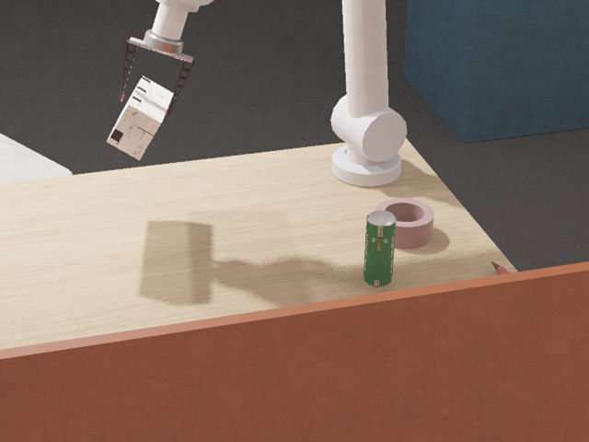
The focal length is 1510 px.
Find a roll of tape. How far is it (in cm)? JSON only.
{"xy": [410, 222], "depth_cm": 284.1}
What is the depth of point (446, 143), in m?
4.988
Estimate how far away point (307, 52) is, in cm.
561.7
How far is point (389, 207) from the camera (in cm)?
290.0
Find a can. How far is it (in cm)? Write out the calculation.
Pixel: (379, 248)
Edge pixels: (376, 286), (382, 210)
Size in the image = sqrt((382 - 376)^2 + (286 - 210)^2) = 76 px
Physical size ≈ 14.1 cm
Distance = focal length * physical size / size in the image = 1510 * 14.1 / 76 = 280.1 cm
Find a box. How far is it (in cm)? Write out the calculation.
Pixel: (140, 118)
Edge pixels: (124, 108), (157, 127)
Size in the image = sqrt((157 - 124)^2 + (127 - 108)^2) = 38 px
Physical size ≈ 6.6 cm
Distance = focal length * physical size / size in the image = 1510 * 6.6 / 38 = 262.3 cm
